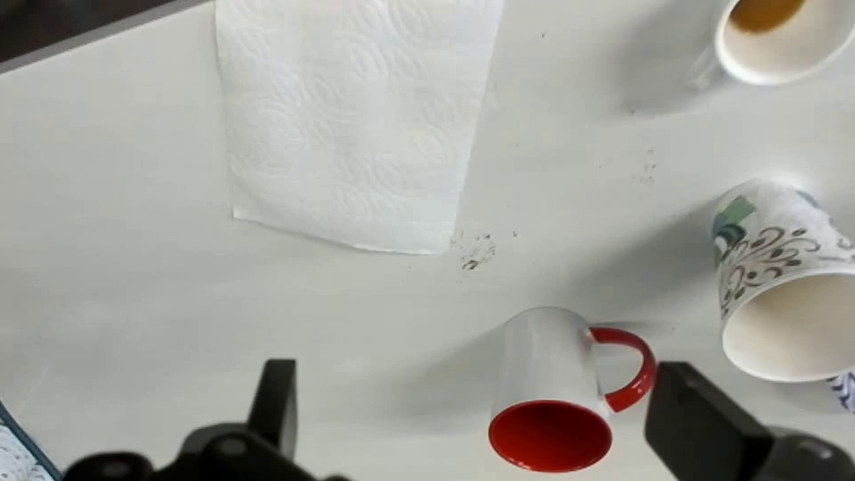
Where along the depth axis is the mug seen at column 544, row 367, counting from the camera? (in centimetres) Answer: ~48.8 centimetres
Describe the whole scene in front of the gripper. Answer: A pale, flat surface holds several cups and a white, embossed paper towel, with some dark crumbs scattered nearby. One cup is white with a red interior, another has a leafy, swirling pattern, and one at the top right has brown liquid in it. Black gripper fingers show at the bottom of the view.
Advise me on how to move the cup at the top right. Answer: Keep it upright and move it slowly so the brown liquid inside doesn't spill.
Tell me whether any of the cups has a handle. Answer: Yes, at least one does.
will need to grip the mug seen at column 544, row 367, how wide is it
(in centimetres) Answer: ~9.7 centimetres
